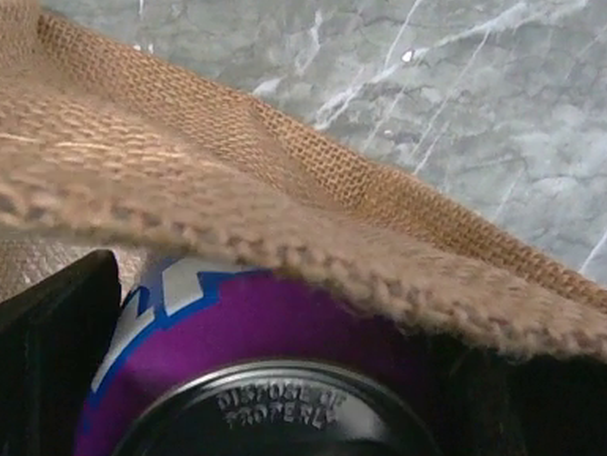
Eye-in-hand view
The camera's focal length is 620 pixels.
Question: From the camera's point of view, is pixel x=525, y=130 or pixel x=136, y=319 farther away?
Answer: pixel x=525, y=130

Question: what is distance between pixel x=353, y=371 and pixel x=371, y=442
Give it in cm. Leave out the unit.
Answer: 1.0

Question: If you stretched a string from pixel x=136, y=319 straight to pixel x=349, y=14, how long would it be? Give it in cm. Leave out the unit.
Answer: 12.8

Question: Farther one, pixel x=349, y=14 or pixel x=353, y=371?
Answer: pixel x=349, y=14

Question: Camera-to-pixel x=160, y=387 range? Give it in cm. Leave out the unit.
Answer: 8.8

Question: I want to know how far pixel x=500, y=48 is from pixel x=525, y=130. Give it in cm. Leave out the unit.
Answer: 2.9

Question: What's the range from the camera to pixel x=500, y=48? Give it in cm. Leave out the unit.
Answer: 20.0

